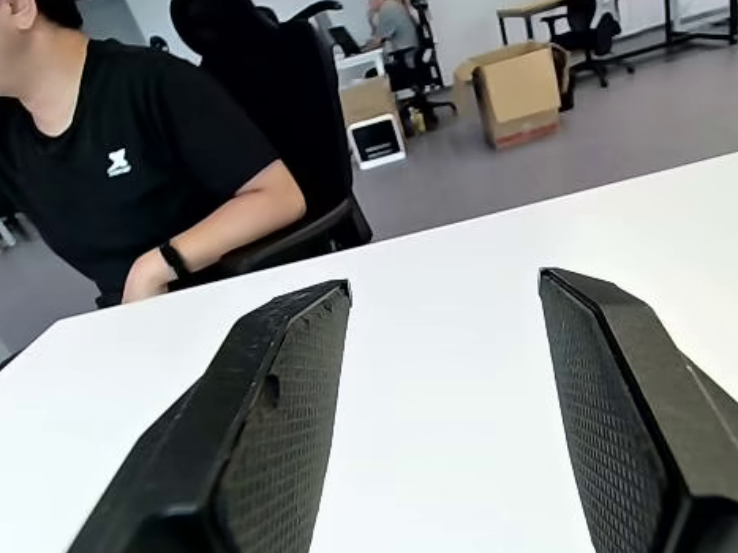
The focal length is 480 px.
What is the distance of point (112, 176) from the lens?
85.3cm

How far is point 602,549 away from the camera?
0.228 ft

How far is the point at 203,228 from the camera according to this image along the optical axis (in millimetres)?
828

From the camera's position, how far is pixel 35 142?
2.832 ft

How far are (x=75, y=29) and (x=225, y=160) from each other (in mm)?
322

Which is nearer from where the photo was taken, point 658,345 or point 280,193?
point 658,345

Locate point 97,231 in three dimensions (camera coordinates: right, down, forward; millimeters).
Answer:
(-481, -81, 898)

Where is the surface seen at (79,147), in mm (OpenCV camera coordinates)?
(-482, -217, 845)

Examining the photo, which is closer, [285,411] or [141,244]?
[285,411]

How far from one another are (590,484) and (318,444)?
0.147 ft

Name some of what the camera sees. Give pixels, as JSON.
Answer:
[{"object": "white table", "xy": [522, 338]}]

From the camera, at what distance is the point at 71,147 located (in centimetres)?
84.7

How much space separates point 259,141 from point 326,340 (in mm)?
828

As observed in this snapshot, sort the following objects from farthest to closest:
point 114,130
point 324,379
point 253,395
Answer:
point 114,130
point 324,379
point 253,395

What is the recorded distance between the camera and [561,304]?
85mm

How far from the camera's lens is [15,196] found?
92.1cm

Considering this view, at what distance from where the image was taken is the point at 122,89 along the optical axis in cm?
83.0

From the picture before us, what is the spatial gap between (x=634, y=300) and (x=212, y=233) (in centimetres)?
81.2
